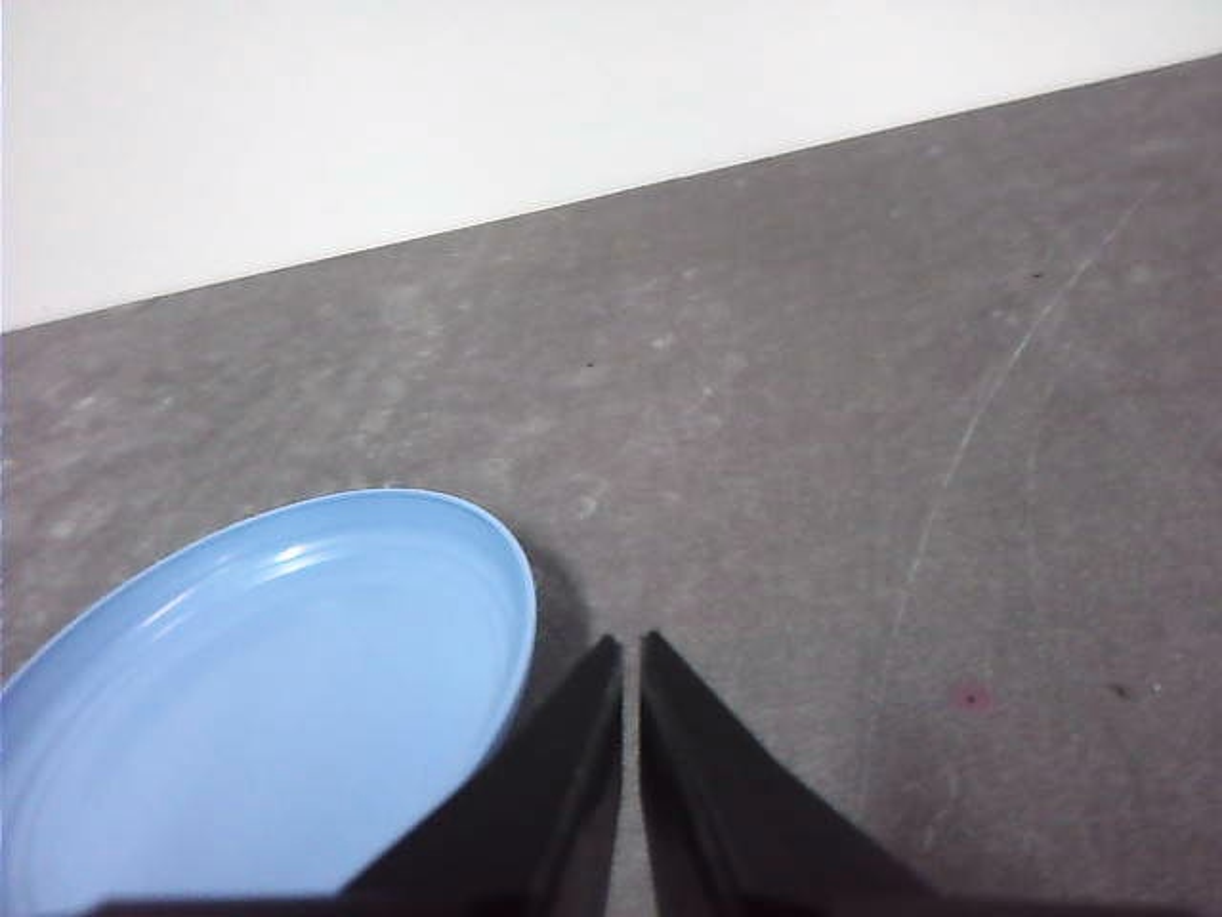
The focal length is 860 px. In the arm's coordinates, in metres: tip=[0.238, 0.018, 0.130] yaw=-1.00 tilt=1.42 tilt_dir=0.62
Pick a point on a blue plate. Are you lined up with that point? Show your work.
Blue plate: pixel (270, 698)
Going straight down, the gripper lands: below the picture
Offset right in the picture ≈ -0.162 m
Offset up in the picture ≈ 0.129 m
Picture right, in the arm's axes = (cos(yaw), sin(yaw)) = (cos(-1.00), sin(-1.00)) = (0.540, -0.841)
Picture up, in the arm's axes = (-sin(yaw), cos(yaw)) = (0.841, 0.540)
Move = offset right × picture right + offset up × picture up = -0.162 × (0.540, -0.841) + 0.129 × (0.841, 0.540) = (0.021, 0.206) m
New position = tip + move = (0.238, 0.018) + (0.021, 0.206) = (0.259, 0.224) m
Length of the move = √(0.021² + 0.206²) = 0.207 m
Lined up (within 0.02 m)? 0.207 ≥ 0.02, so no
